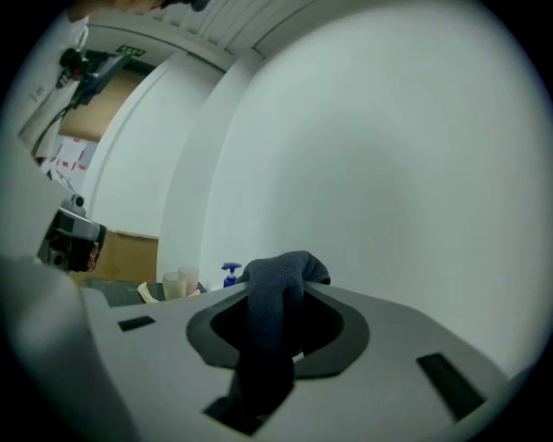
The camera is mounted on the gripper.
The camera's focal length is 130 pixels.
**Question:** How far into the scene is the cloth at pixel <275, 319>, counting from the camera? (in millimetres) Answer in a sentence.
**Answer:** The cloth at pixel <275, 319> lies at roughly 67 mm from the camera.

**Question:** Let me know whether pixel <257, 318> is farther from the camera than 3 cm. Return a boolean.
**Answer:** true

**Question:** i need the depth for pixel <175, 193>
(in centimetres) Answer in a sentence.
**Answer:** In this image, the depth of pixel <175, 193> is roughly 50.9 cm.

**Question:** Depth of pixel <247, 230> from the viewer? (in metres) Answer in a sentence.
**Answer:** In camera coordinates, pixel <247, 230> has a depth of 0.327 m.

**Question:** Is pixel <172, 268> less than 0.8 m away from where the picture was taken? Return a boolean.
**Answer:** true

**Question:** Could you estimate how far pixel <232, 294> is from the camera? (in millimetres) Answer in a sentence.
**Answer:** In this image, the depth of pixel <232, 294> is roughly 75 mm.

